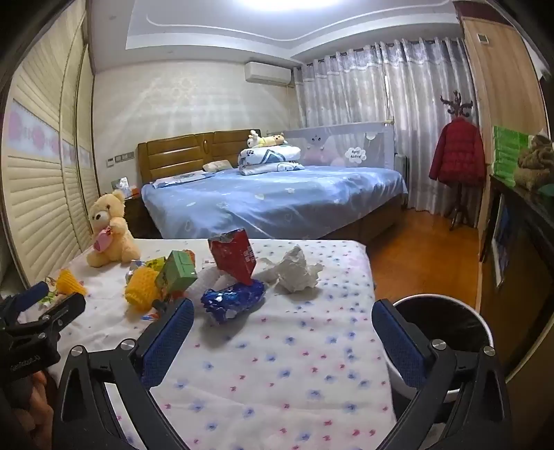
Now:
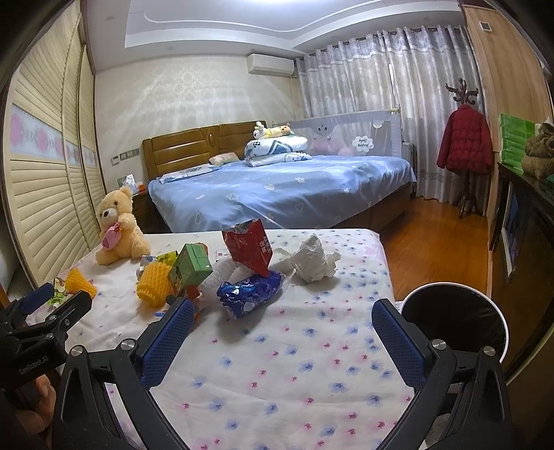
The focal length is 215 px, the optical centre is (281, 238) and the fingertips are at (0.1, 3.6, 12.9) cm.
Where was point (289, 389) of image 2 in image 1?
[267, 394]
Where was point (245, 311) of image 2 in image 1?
[227, 318]
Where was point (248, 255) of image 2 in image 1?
[232, 264]
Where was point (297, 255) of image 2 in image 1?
[280, 265]
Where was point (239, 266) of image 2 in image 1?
[223, 274]
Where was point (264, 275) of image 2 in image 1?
[246, 284]
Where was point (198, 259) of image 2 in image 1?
[183, 266]
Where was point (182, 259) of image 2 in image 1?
[168, 265]
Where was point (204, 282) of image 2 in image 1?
[189, 289]
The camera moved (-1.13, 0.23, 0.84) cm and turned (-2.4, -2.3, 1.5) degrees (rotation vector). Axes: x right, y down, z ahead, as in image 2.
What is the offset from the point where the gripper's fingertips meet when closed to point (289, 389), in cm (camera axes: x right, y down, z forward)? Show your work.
In image 1: (267, 394)
Lens distortion: too large to triangulate
Depth ≈ 17.4 cm
Right of the camera ≈ 0.8 cm
Down from the camera ≈ 15.0 cm
Offset = (right, down, depth) − fingertips = (0.8, 15.0, 17.4) − (0.1, 3.6, 12.9) = (0.7, 11.4, 4.5) cm
If I closed now, would that point be between the fingertips? no
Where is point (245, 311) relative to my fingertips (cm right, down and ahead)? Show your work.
In image 1: (227, 318)
Lens distortion: small
Without the rotation = (227, 318) rotated by (2.4, 2.3, -1.5) degrees = (239, 308)
Disparity in x = 239 − 245 = -6 px, too small to triangulate
Depth ≈ 25.7 cm
Right of the camera ≈ -4.5 cm
Down from the camera ≈ 9.3 cm
Offset = (right, down, depth) − fingertips = (-4.5, 9.3, 25.7) − (0.1, 3.6, 12.9) = (-4.6, 5.7, 12.8) cm
If I closed now, would that point be between the fingertips? no
